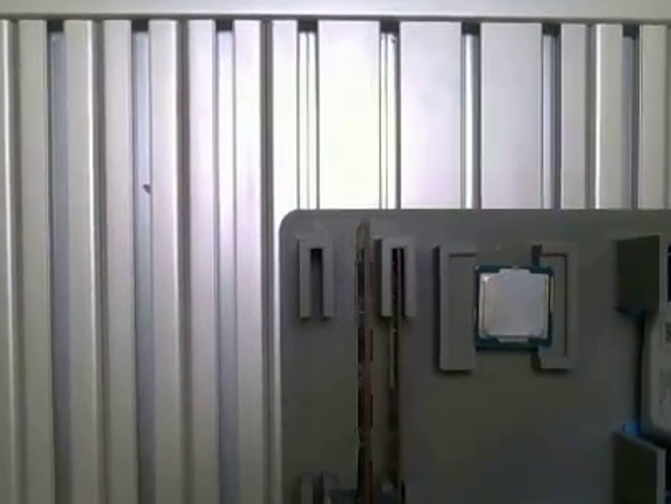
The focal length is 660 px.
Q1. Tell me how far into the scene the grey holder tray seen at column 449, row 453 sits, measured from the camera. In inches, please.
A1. 12.1

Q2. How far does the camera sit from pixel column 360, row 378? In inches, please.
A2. 11.7

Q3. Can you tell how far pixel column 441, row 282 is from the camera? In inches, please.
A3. 11.7

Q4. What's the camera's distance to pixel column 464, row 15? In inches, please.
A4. 12.8

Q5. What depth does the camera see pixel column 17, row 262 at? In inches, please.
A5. 12.0

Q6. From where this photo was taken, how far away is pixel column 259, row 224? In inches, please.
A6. 12.3

